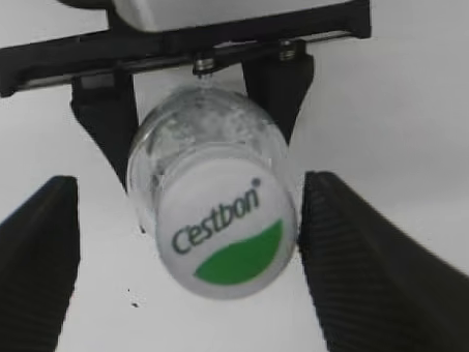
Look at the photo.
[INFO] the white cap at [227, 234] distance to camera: 4.2 in.
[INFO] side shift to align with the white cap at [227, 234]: 0.3 in to the right.
